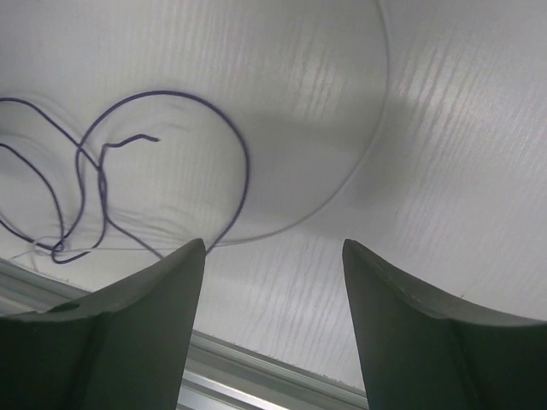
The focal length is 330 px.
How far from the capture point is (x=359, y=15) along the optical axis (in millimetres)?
133

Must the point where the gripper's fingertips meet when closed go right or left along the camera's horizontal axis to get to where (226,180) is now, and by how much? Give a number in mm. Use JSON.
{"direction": "left", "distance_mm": 24}

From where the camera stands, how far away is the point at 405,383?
79 millimetres

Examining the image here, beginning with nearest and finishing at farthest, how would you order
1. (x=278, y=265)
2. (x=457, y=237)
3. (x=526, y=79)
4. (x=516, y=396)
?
(x=516, y=396) → (x=526, y=79) → (x=457, y=237) → (x=278, y=265)

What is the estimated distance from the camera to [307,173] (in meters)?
0.163

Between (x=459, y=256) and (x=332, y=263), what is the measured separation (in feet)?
0.203

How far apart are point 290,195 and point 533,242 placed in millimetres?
115

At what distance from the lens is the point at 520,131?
5.35 inches

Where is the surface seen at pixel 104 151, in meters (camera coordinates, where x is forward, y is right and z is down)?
(0.185, -0.095, -0.032)

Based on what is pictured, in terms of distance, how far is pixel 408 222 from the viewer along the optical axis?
0.161 metres

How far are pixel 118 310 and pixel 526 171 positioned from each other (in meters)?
0.162

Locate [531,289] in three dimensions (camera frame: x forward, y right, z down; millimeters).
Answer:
(160, 125, 39)

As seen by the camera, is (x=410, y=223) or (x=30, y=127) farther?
(x=30, y=127)

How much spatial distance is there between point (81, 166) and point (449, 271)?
0.209 meters

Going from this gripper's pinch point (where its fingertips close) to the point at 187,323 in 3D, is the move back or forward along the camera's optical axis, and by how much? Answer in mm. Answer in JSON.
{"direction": "back", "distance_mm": 28}

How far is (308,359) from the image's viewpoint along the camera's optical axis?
0.210 m

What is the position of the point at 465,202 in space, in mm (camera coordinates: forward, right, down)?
(152, 87, -3)

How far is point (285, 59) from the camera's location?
0.146m

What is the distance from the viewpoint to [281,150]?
0.162 metres

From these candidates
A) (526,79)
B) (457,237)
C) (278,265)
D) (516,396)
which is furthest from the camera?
(278,265)

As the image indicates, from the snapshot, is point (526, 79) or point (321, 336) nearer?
point (526, 79)

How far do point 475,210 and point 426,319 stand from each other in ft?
0.351

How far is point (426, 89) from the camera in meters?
0.138

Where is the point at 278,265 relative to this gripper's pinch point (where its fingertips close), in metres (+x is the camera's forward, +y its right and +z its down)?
(0.039, 0.003, 0.014)

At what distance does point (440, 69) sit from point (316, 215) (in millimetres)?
84

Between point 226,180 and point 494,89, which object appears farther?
point 226,180

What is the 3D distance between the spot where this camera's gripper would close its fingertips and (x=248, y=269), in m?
0.050
